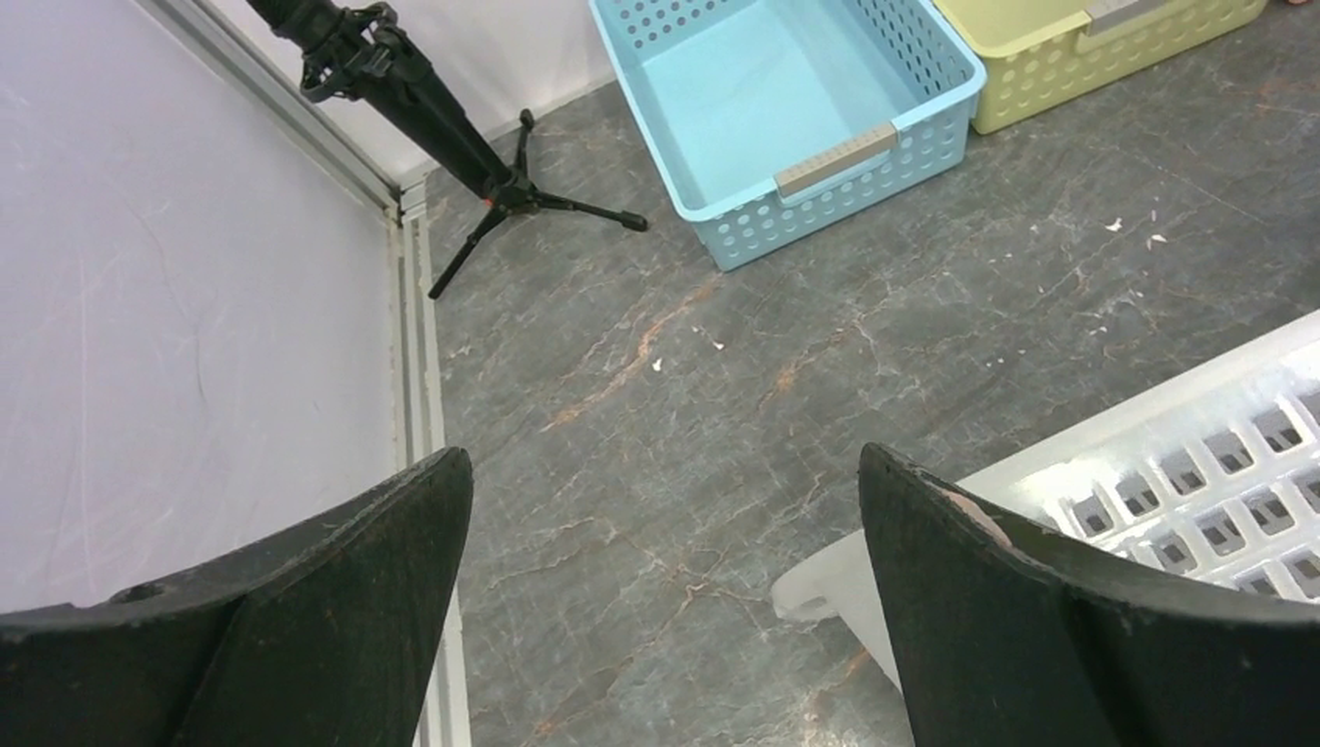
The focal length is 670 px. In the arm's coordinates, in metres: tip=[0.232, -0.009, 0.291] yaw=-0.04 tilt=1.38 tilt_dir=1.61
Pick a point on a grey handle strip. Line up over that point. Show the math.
Grey handle strip: at (832, 162)
Where the gripper would land: (838, 621)
Error right in the picture ~ 0.039 m
Error up in the picture ~ 0.261 m
Picture right, in the arm's axes = (cos(yaw), sin(yaw)) = (cos(-0.04), sin(-0.04)) = (0.999, -0.040)
Picture up, in the arm's axes = (-sin(yaw), cos(yaw)) = (0.040, 0.999)
Move = error right * picture right + error up * picture up = 0.039 * (0.999, -0.040) + 0.261 * (0.040, 0.999) = (0.049, 0.259) m
Target = tip + move = (0.232, -0.009) + (0.049, 0.259) = (0.281, 0.250) m
Distance to move = sqrt(0.049**2 + 0.259**2) = 0.264 m
Lined up before the move (within 0.02 m)? 0.264 >= 0.02, so no
